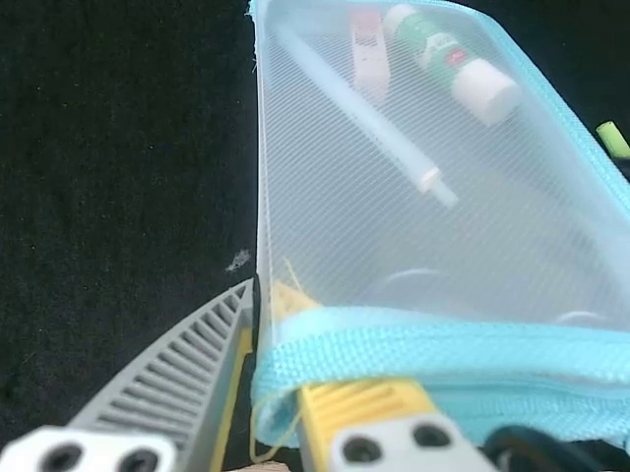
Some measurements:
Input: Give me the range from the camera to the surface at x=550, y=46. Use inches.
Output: Approximately 9.5 in.
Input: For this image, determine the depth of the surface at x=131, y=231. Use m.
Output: I'd say 0.245 m.
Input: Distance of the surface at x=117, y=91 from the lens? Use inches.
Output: Roughly 9.2 in.
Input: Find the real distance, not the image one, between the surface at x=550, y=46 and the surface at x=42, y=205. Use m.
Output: Close to 0.285 m.
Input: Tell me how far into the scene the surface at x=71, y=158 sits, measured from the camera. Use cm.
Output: Approximately 23.7 cm.
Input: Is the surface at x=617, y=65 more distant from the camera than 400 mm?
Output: No.
